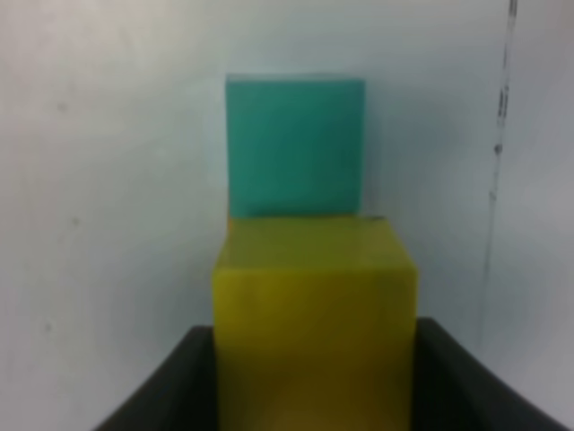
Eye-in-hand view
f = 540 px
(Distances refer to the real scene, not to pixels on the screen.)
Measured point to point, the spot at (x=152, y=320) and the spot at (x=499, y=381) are 0.139 m apart.
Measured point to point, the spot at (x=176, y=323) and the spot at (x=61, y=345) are 0.043 m apart.
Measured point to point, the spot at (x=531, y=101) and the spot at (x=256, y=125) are 0.110 m apart.
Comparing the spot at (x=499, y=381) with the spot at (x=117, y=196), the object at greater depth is the spot at (x=117, y=196).
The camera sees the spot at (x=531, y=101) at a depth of 0.210 m.
